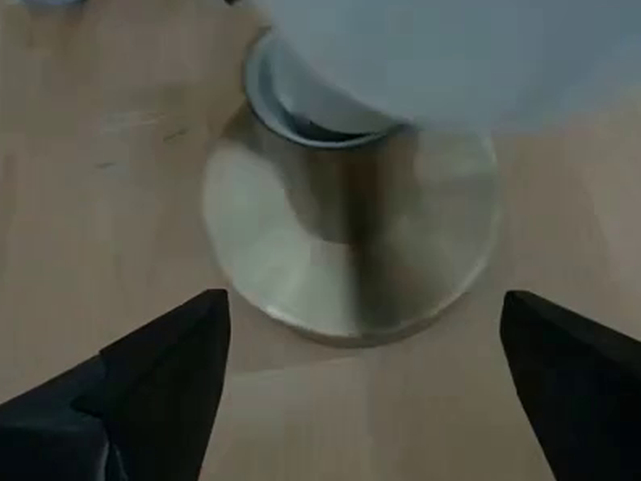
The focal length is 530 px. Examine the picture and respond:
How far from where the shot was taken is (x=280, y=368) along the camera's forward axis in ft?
0.541

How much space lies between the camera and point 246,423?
0.525 feet

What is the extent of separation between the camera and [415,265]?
0.173 meters

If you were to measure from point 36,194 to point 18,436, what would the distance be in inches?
6.88

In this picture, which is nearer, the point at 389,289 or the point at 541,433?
the point at 541,433

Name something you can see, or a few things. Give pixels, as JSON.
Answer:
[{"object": "lightbulb", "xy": [502, 20]}]

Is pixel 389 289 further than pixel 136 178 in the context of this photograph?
No

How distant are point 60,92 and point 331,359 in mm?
154

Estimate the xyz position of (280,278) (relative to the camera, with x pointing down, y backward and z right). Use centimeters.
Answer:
(1.2, -17.5, -1.3)

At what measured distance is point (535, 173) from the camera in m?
0.181

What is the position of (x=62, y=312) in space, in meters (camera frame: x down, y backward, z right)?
(0.024, -0.178, -0.088)

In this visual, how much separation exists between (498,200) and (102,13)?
0.597 ft

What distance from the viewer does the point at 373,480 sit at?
0.151m

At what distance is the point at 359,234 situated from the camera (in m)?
0.178

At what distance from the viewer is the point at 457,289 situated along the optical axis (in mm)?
168

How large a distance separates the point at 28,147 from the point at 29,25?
63 millimetres

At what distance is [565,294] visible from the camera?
0.541ft
